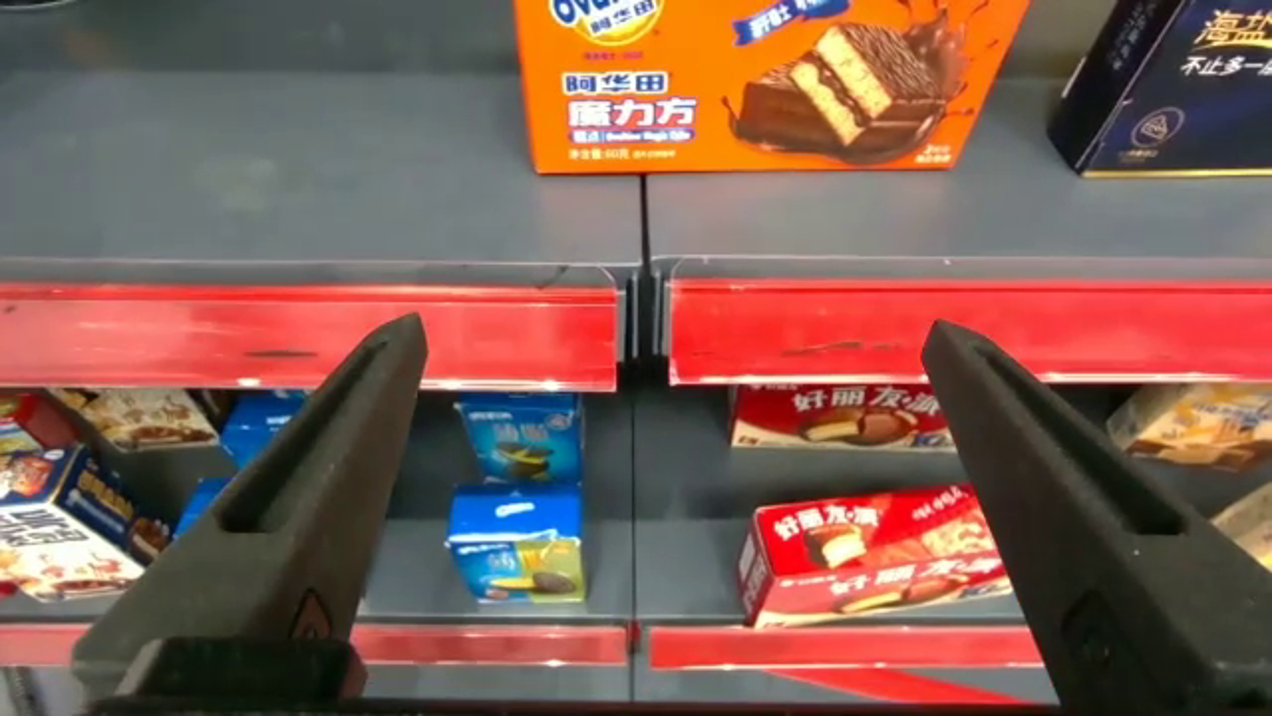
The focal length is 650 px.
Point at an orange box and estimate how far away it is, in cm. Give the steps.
Position in the image: (682, 86)
Endpoints: (525, 86), (988, 86)
Size in pixels = 988 - 525 = 463 px
Real size: about 17.9 cm
Distance from the camera = focal length * real size / size in pixels = 650 * 17.9 / 463 = 25.1 cm
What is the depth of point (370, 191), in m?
0.269
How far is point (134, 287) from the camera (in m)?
0.235
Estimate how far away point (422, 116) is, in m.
0.304
